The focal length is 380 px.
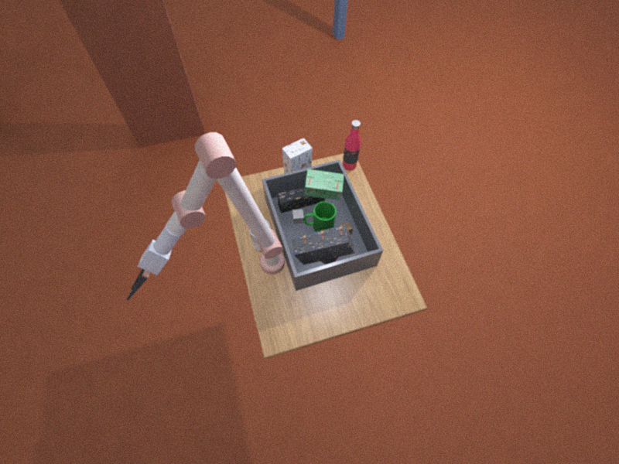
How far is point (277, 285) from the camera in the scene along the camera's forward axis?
1.293 meters

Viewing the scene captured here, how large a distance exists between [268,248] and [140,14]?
1553 mm

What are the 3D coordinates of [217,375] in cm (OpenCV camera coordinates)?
(-46.3, 71.9, 190.1)

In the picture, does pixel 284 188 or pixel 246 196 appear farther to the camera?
pixel 284 188

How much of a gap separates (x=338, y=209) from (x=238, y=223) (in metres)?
0.380

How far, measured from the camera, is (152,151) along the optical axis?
2616 mm

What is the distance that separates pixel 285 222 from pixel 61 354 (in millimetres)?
1453

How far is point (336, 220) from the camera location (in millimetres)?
1422

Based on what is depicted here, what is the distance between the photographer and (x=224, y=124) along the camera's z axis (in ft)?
9.024

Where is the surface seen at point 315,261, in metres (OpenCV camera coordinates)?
(0.020, 0.100, 1.307)

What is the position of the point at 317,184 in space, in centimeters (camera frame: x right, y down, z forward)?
(2.8, -16.3, 130.2)

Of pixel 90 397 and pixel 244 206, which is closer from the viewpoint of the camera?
pixel 244 206

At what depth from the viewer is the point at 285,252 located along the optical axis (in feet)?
4.085

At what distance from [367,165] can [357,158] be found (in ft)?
3.685

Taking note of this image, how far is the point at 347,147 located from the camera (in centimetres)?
143.3

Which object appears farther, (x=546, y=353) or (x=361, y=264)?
(x=546, y=353)

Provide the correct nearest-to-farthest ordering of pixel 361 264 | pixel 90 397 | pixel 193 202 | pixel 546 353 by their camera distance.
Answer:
pixel 193 202 < pixel 361 264 < pixel 90 397 < pixel 546 353

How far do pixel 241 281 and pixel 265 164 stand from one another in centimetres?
85.4

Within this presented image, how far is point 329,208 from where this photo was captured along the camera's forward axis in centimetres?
135.8

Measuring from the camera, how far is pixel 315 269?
46.99 inches

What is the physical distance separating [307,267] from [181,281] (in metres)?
1.102

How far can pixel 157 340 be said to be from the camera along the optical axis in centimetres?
198.2

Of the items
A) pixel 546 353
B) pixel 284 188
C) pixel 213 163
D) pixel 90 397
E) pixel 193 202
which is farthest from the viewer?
pixel 546 353
